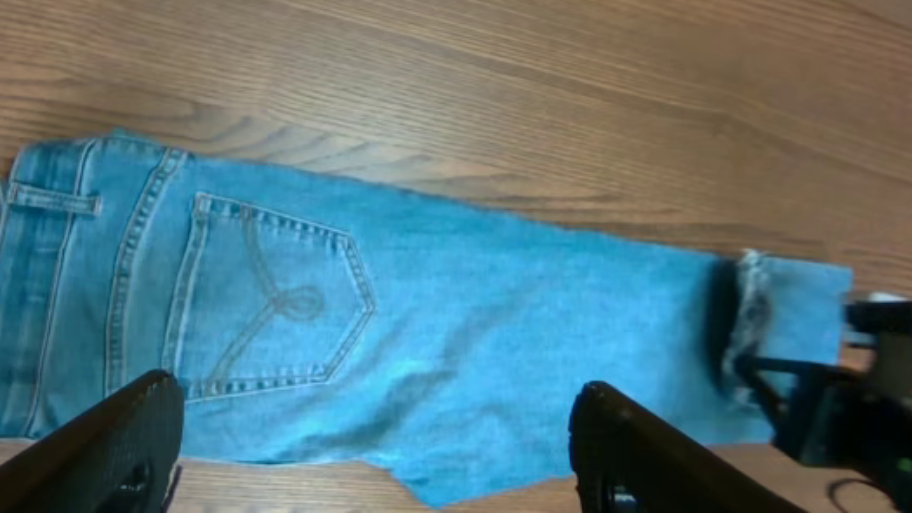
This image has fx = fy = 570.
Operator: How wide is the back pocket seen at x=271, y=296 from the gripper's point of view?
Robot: About 13.9 cm.
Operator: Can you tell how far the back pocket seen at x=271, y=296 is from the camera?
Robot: About 42.0 cm.
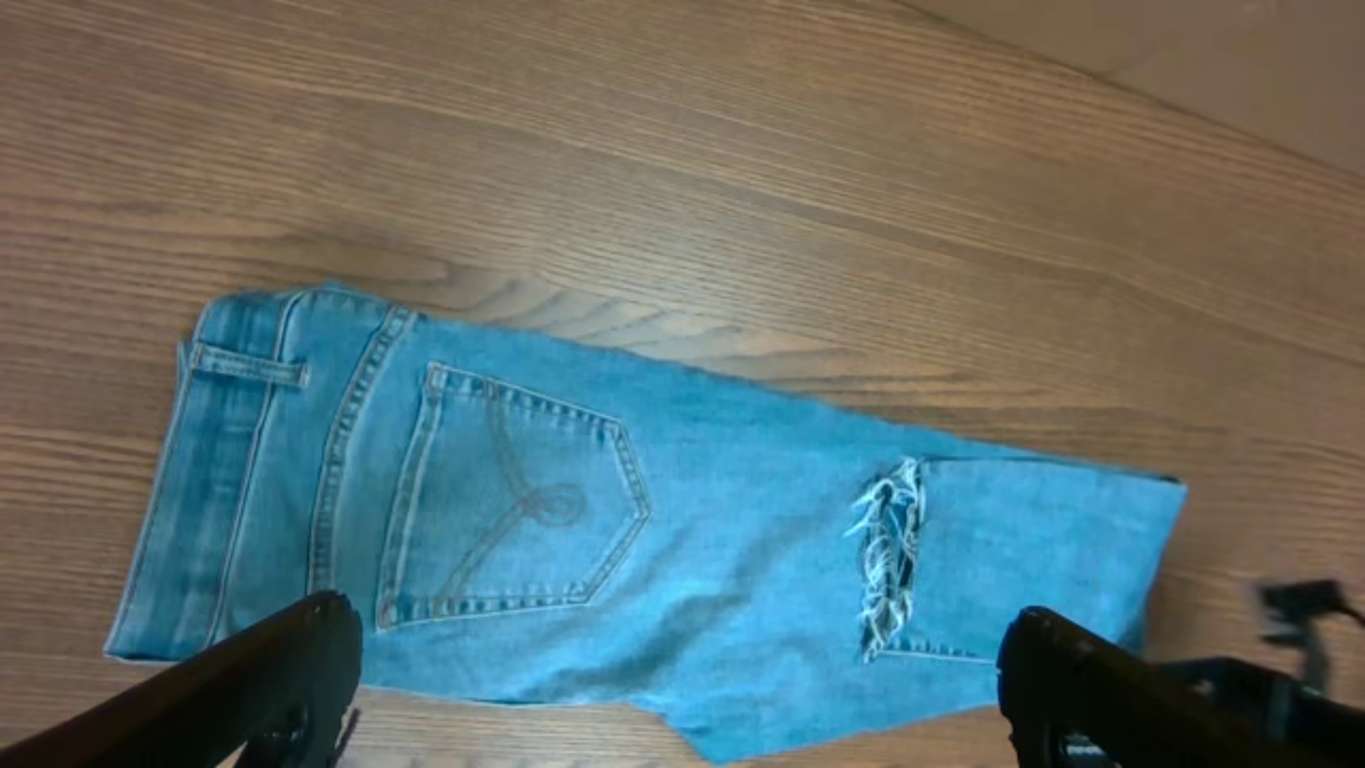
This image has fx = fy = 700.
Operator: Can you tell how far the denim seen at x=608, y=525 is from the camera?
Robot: About 43.1 cm.
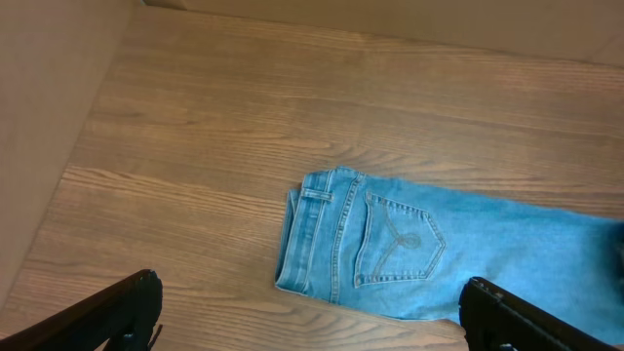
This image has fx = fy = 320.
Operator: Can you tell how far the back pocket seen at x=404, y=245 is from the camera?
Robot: About 50.5 cm.
